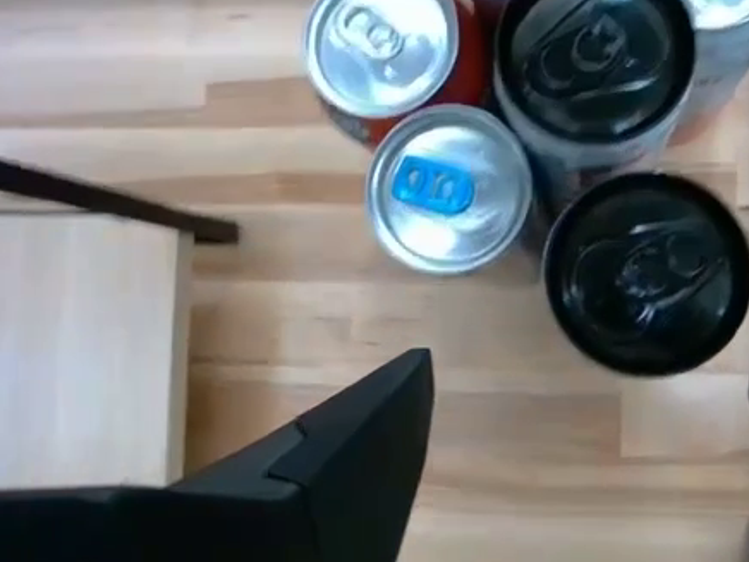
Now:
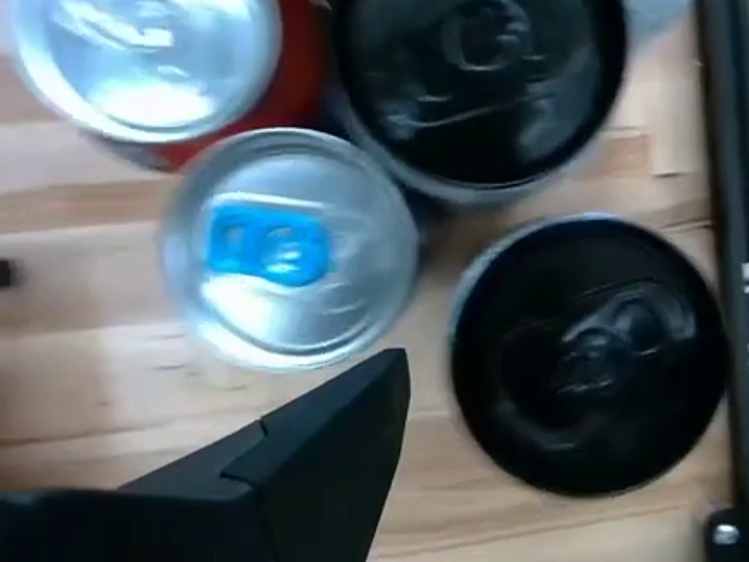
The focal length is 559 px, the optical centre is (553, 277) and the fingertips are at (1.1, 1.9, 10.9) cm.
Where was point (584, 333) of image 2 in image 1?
[643, 251]
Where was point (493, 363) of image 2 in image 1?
[575, 268]
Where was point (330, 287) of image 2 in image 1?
[472, 217]
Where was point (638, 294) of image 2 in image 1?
[687, 230]
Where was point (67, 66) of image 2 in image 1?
[325, 65]
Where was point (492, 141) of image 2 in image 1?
[594, 117]
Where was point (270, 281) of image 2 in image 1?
[432, 210]
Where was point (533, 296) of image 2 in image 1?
[609, 223]
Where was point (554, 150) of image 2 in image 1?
[637, 125]
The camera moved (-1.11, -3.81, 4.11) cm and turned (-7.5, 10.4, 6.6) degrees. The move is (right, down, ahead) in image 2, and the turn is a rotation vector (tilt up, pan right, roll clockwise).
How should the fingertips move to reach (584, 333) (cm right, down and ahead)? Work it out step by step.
Same point in image 1: (643, 251)
Lens distortion: small
Corrected for the turn = (643, 251) rotated by (7.5, -10.4, -6.6) degrees = (534, 173)
Shift in y = 173 - 333 = -160 px
Pixels from centre = 173 - 277 = -104 px
Depth = (focal length × move down - pixels from centre × move ahead) / shift = (559 × (-3.81) - (-104) × 4.11) / (-160) = (-2129.79 - (-427.44)) / (-160) = -1702.35 / (-160) = 10.6 cm
Right of the camera = (x - centre x) × depth / focal length = (584 - 553) × 10.6 / 559 = 0.6 cm
Down from the camera = (y - centre y) × depth / focal length = (333 - 277) × 10.6 / 559 = 1.1 cm
Offset = (right, down, depth) - fingertips = (0.6, 1.1, 10.6) - (1.1, 1.9, 10.9) = (-0.5, -0.8, -0.3) cm
Between the fingers? yes
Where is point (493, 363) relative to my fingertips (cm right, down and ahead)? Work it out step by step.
Same point in image 1: (575, 268)
Lens distortion: small
Corrected for the turn = (575, 268) rotated by (7.5, -10.4, -6.6) degrees = (467, 197)
Shift in y = 197 - 363 = -166 px
Pixels from centre = 197 - 277 = -80 px
Depth = (focal length × move down - pixels from centre × move ahead) / shift = (559 × (-3.81) - (-80) × 4.11) / (-166) = (-2129.79 - (-328.8)) / (-166) = -1800.99 / (-166) = 10.8 cm
Right of the camera = (x - centre x) × depth / focal length = (493 - 553) × 10.8 / 559 = -1.2 cm
Down from the camera = (y - centre y) × depth / focal length = (363 - 277) × 10.8 / 559 = 1.7 cm
Offset = (right, down, depth) - fingertips = (-1.2, 1.7, 10.8) - (1.1, 1.9, 10.9) = (-2.3, -0.2, -0.1) cm
Between the fingers? maybe
